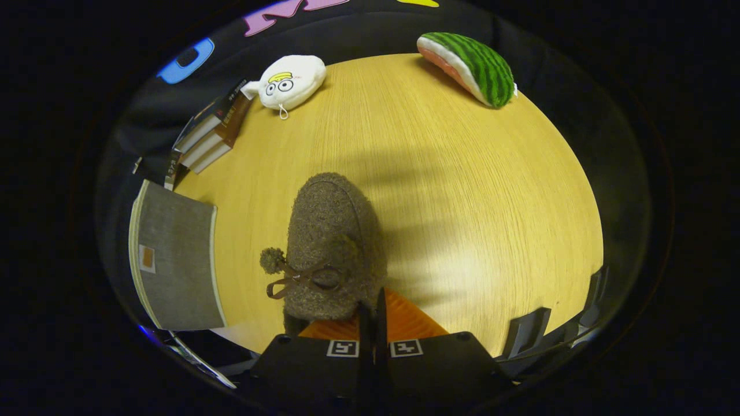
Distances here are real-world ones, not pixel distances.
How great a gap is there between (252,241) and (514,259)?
1.120ft

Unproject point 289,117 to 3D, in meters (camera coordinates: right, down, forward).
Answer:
(-0.174, -0.229, 0.309)

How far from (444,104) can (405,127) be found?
97mm

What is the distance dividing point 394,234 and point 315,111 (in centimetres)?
30.2

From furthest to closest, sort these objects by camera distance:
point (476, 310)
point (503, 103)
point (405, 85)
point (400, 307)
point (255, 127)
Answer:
point (255, 127) → point (405, 85) → point (503, 103) → point (476, 310) → point (400, 307)

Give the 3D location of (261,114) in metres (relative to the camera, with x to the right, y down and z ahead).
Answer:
(-0.288, -0.295, 0.348)

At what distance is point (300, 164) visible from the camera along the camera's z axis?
0.259 m

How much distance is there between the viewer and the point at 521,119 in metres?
0.201

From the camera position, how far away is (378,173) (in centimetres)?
22.6

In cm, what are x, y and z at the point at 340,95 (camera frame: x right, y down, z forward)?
(-7.1, -27.4, 30.2)

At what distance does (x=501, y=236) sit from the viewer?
0.556 feet

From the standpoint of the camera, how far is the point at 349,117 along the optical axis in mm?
274

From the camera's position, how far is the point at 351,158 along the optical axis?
0.242 metres

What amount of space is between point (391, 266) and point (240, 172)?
33.6cm

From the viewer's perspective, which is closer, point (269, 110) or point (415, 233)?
point (415, 233)

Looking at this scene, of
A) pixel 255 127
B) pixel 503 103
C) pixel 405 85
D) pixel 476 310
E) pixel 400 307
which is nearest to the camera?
pixel 400 307

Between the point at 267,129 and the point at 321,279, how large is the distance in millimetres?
380

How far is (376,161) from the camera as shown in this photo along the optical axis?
0.233 metres

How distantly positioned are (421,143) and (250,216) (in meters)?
0.283

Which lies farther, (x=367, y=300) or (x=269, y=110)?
(x=269, y=110)

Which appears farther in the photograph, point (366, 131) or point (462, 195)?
point (366, 131)

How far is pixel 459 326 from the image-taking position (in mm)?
150

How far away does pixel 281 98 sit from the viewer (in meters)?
0.263
